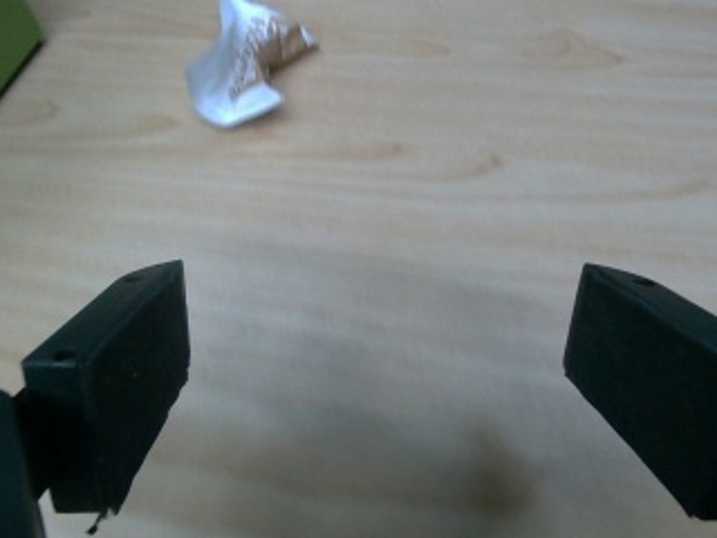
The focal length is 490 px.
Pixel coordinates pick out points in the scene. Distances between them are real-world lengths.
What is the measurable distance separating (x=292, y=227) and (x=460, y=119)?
0.247 feet

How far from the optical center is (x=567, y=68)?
19.4cm

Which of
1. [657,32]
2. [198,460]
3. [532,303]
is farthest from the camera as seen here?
[657,32]

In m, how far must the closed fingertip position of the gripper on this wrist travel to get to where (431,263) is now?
0.041

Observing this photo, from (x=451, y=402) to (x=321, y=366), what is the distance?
3.5cm

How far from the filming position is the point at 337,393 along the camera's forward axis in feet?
0.417

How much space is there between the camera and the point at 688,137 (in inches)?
6.87

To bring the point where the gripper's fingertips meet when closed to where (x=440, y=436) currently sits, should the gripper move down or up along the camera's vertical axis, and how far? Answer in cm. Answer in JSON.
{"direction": "down", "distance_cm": 3.5}

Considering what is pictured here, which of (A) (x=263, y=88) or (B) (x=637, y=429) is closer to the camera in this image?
(B) (x=637, y=429)

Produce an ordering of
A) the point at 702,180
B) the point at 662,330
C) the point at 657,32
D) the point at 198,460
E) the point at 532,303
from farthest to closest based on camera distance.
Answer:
the point at 657,32 → the point at 702,180 → the point at 532,303 → the point at 198,460 → the point at 662,330

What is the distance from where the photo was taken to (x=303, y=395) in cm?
12.7

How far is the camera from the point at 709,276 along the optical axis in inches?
5.76

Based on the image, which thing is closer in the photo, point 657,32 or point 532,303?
point 532,303

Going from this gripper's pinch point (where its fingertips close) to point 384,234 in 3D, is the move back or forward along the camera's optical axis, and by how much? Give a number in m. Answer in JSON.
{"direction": "forward", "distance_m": 0.040}

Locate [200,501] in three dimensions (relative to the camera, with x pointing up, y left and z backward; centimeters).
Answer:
(-5.5, 3.8, -11.4)

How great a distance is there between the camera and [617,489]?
11.8 centimetres

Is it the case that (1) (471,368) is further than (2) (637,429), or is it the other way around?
(1) (471,368)

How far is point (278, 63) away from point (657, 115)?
141 millimetres

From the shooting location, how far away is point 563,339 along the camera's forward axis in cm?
13.6

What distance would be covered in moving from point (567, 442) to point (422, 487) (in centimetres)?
3.8

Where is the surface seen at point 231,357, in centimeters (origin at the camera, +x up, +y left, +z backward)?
(-2.4, 3.5, -13.1)

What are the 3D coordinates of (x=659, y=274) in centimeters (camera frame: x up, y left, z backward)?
(-0.2, -8.7, -14.6)

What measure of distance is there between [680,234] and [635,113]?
0.053 metres

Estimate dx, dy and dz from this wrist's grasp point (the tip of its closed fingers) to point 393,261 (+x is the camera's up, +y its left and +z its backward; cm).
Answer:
(0.9, -0.8, -3.5)

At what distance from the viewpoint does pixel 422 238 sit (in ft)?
0.498

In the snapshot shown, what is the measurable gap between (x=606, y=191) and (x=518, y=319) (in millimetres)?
58

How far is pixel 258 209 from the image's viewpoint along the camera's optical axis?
0.516 ft
